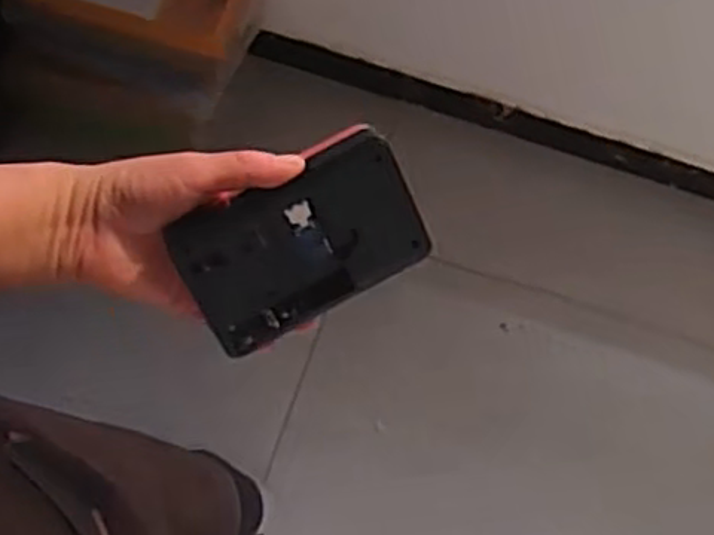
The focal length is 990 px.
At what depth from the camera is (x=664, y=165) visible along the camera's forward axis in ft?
4.49

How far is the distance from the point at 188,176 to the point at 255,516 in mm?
484

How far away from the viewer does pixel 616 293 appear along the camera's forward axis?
1.33 metres

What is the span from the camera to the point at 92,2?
1174 millimetres

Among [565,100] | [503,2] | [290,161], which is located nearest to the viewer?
[290,161]

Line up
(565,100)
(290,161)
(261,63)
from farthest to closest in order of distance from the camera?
1. (261,63)
2. (565,100)
3. (290,161)

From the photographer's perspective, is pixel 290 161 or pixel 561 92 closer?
pixel 290 161

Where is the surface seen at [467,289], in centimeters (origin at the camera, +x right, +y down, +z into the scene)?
(15.3, 3.0, 136.1)

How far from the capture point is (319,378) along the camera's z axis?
1.31 meters

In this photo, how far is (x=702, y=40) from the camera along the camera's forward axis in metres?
1.13

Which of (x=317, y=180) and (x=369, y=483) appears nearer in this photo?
(x=317, y=180)

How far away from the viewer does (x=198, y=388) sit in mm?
1291

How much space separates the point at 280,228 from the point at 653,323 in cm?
94.5

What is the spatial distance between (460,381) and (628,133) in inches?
15.90

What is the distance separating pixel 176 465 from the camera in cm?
75.5

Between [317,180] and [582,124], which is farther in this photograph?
[582,124]

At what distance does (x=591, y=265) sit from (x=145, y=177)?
0.99 meters

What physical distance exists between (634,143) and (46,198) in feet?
3.42

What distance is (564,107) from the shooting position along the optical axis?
4.387 ft

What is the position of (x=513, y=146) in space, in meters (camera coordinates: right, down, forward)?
(0.227, -0.175, 1.427)

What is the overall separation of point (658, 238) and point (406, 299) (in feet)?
1.17

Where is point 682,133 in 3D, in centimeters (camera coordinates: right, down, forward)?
(42.5, -17.6, 128.6)

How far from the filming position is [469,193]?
1402 mm
